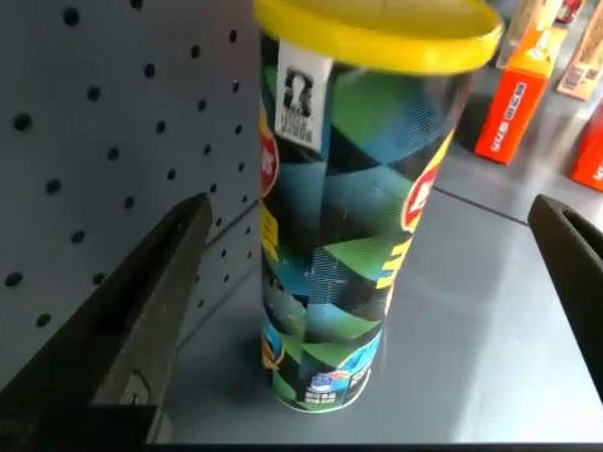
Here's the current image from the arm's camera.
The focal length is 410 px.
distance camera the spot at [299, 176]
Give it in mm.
About 127 millimeters.
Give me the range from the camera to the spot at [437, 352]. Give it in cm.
About 23.1 centimeters.
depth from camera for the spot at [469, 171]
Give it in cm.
About 35.8 centimeters.
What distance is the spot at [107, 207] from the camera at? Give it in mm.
About 176 millimeters.
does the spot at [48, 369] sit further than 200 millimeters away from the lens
No.
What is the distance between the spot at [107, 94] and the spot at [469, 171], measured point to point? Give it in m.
About 0.299 meters.
